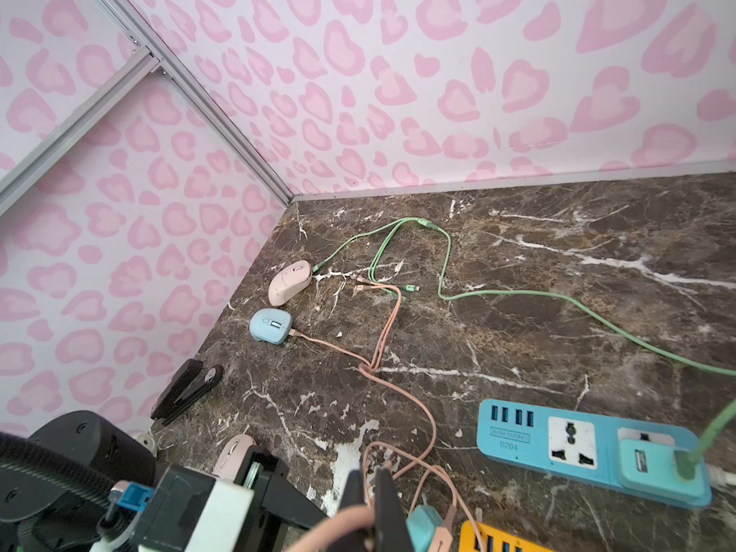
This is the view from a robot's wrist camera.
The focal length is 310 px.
the surface at x=147, y=345 further from lens than the surface at x=142, y=509
(Y/N) Y.
What distance is the surface at x=32, y=237 from the camera at? 53.6 centimeters.
How far does the camera sit from the blue mouse @ x=269, y=325? 55.9 centimeters.
Going by depth from the camera, is the surface at x=503, y=359 the nearer one relative to the pink mouse @ x=289, y=282? (Y/N) Y.
How far away does the surface at x=100, y=167 sit from the point where this was shot? 59.3 centimeters.
Find the distance between the surface at x=698, y=508 and the camera. 23.5 centimeters.
From the viewpoint of this shot, is the surface at x=718, y=487 under 10 centimeters away? (Y/N) N.
